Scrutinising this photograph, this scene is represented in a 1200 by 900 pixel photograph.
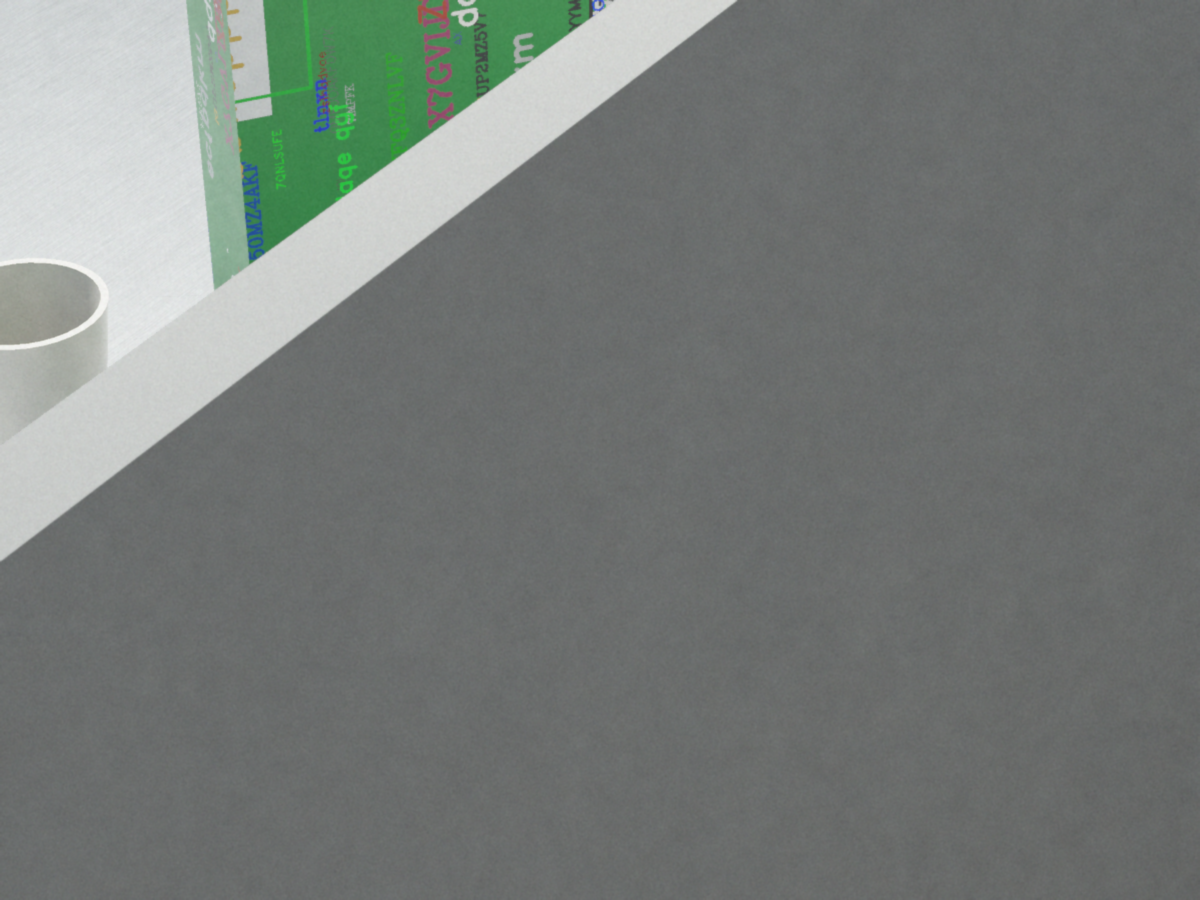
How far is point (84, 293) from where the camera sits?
4.197 ft

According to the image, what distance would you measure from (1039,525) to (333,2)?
0.283 meters

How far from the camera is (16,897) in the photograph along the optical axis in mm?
487

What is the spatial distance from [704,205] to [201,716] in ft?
0.532

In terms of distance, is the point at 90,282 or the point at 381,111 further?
the point at 90,282

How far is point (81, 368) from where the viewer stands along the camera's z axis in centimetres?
124.9

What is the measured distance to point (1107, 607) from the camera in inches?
36.25

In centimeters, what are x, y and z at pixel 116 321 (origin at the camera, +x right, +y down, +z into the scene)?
(-21.7, -5.8, 142.2)

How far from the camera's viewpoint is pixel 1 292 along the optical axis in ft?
4.218

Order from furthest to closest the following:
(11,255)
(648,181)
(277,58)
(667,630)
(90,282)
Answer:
1. (11,255)
2. (90,282)
3. (277,58)
4. (667,630)
5. (648,181)

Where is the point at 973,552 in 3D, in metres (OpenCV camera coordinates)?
(0.095, 0.026, 0.810)

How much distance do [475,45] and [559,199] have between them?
44.0 centimetres

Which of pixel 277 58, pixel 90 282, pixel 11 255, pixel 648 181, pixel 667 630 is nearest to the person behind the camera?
pixel 648 181

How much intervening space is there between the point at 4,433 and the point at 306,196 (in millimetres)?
297

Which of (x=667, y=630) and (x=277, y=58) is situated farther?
(x=277, y=58)

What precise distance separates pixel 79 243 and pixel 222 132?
0.490 m

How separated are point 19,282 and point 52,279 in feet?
0.045

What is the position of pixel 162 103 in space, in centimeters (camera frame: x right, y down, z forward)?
(-22.0, -17.4, 159.5)

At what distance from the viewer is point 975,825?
87.5 cm

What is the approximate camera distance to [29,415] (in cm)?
125.0

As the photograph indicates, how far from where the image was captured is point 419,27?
990 mm

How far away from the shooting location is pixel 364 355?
0.528 m

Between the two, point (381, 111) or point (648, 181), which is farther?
point (381, 111)
